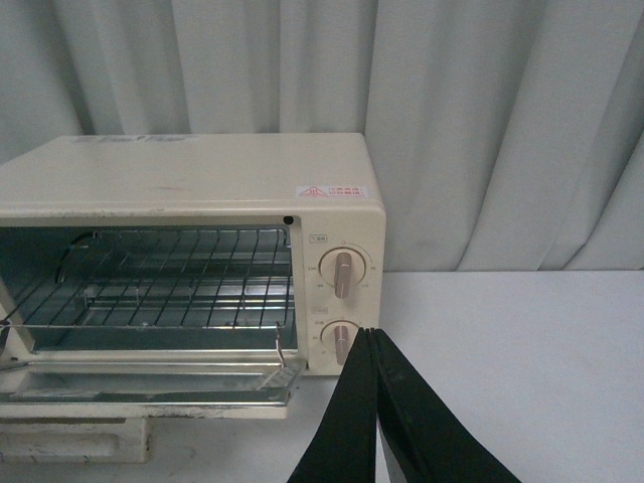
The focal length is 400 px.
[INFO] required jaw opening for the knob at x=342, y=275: 0.04 metres
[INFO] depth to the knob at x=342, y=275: 0.31 metres
